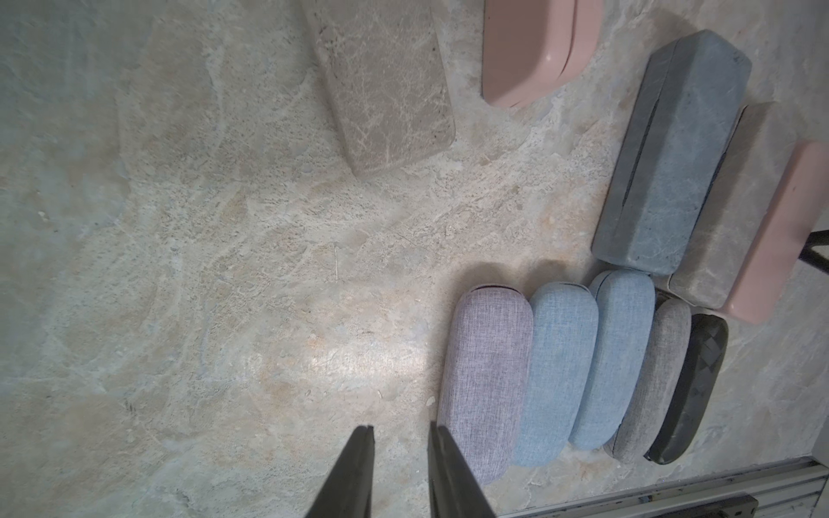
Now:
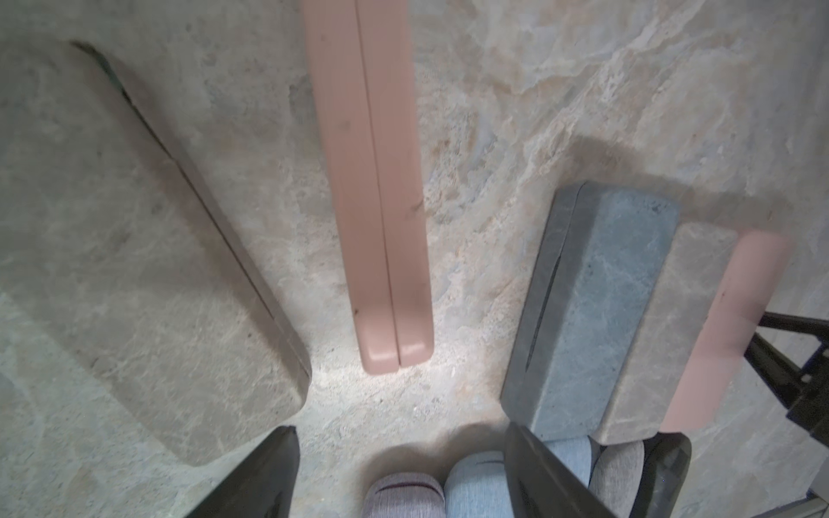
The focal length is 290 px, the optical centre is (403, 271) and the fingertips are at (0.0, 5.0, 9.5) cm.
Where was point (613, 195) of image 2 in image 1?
[708, 37]
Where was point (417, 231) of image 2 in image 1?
out of view
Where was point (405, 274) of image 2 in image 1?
out of view
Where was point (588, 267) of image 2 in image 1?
[687, 96]
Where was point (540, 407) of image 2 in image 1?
[640, 226]
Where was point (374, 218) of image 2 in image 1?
out of view
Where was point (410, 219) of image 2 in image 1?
out of view
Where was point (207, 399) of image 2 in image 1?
[389, 102]
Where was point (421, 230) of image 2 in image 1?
out of view
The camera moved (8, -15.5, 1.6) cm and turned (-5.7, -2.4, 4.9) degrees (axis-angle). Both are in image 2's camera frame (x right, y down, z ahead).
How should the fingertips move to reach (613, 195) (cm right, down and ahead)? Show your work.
Same point in image 1: (708, 37)
Lens distortion: small
Corrected for the turn = (708, 37) rotated by (5.7, 2.4, -4.9) degrees = (742, -60)
Shift in y = -60 - 195 = -255 px
Pixels from centre = -60 - 271 = -331 px
Depth = (focal length * move down - pixels from centre * move ahead) / shift = (290 * (-15.5) - (-331) * 1.6) / (-255) = (-4495 - (-529.6)) / (-255) = -3965.4 / (-255) = 15.6 cm
Right of the camera ~ 11.4 cm
Down from the camera ~ -3.8 cm
From the fingertips = (right, down, depth) - fingertips = (11.4, -3.8, 15.6) - (0.0, 5.0, 9.5) = (11.4, -8.8, 6.1) cm
Is that point where the fingertips would close? no
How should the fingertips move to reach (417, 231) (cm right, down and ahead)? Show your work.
Same point in image 1: out of view, so can't triangulate
Estimated depth ~ 9.7 cm
Right of the camera = (x - centre x) * depth / focal length = (417 - 403) * 9.7 / 290 = 0.5 cm
Down from the camera = (y - centre y) * depth / focal length = (231 - 271) * 9.7 / 290 = -1.3 cm
From the fingertips = (right, down, depth) - fingertips = (0.5, -1.3, 9.7) - (0.0, 5.0, 9.5) = (0.5, -6.3, 0.2) cm
Is that point where the fingertips would close? no
